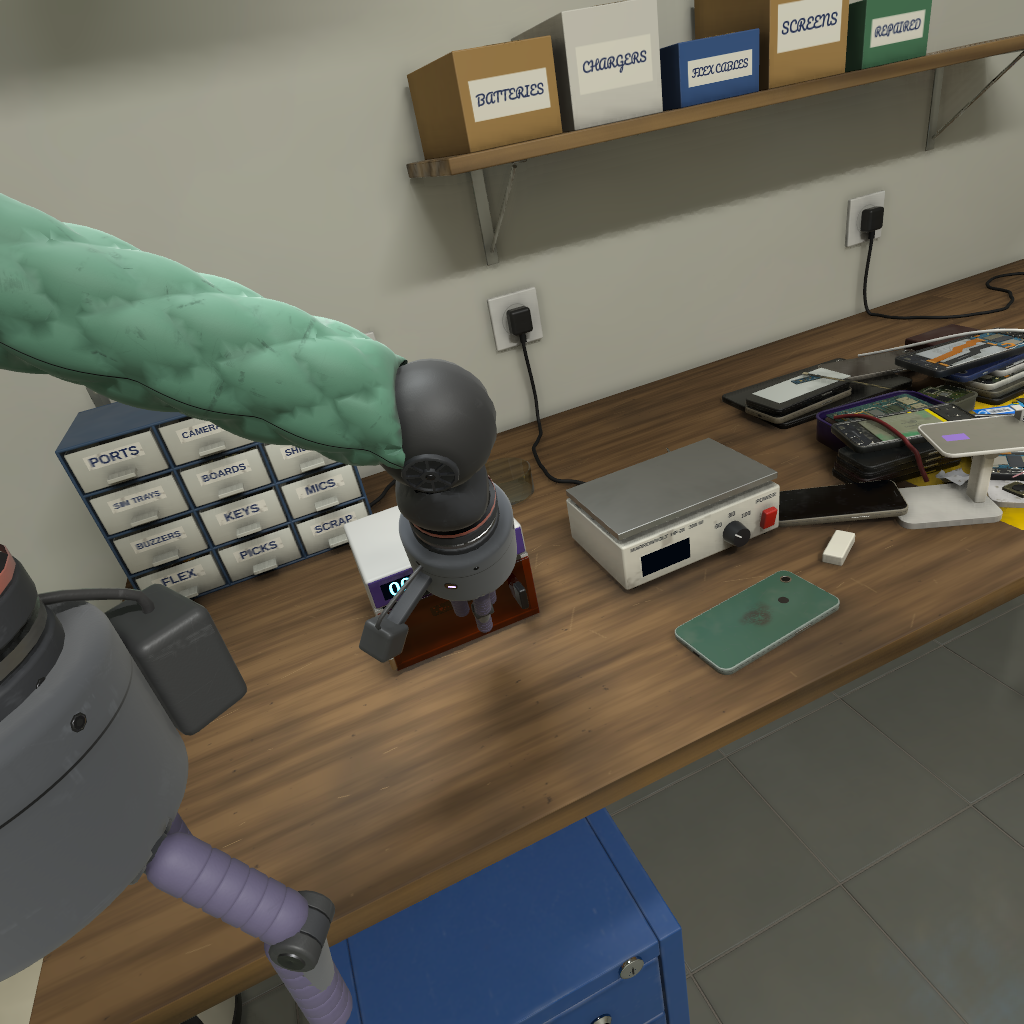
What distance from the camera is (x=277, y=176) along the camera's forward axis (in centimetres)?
86.8

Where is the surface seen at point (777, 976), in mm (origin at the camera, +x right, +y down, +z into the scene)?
(413, 722, 1025)

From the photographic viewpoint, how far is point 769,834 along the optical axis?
121.9 cm

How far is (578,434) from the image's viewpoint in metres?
1.076

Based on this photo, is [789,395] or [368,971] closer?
[368,971]

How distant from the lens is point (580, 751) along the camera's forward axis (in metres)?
0.540

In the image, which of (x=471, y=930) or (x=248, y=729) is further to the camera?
(x=248, y=729)

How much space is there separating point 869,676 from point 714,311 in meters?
0.901

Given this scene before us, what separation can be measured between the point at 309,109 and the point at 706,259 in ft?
2.244

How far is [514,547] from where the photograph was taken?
0.491 m

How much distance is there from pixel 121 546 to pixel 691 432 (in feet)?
2.594

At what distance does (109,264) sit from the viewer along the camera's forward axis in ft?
0.951

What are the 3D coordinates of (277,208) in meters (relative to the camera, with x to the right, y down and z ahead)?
(-0.314, -0.407, 0.883)

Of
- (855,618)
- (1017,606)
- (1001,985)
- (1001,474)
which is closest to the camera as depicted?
(855,618)

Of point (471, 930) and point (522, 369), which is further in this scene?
point (522, 369)

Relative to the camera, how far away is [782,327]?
50.71 inches

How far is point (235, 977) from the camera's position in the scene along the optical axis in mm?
442

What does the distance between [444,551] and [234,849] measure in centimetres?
30.2

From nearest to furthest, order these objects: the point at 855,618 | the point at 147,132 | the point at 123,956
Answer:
the point at 123,956 → the point at 855,618 → the point at 147,132

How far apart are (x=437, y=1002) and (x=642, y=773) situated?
241 millimetres

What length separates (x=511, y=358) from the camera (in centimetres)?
109.9

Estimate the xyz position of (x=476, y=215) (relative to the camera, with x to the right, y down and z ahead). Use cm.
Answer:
(-5.3, -44.3, 98.4)

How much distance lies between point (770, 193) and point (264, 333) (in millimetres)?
1121
